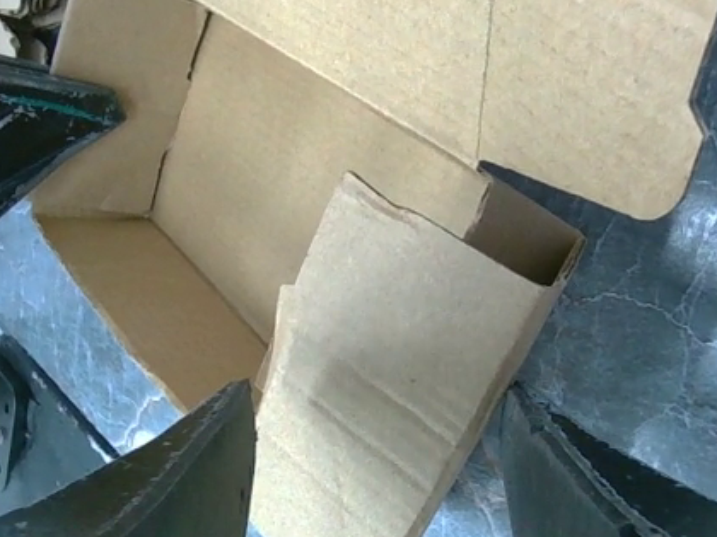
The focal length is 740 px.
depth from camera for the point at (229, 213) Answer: 27.3cm.
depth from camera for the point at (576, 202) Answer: 17.9cm.
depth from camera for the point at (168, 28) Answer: 27.3cm.
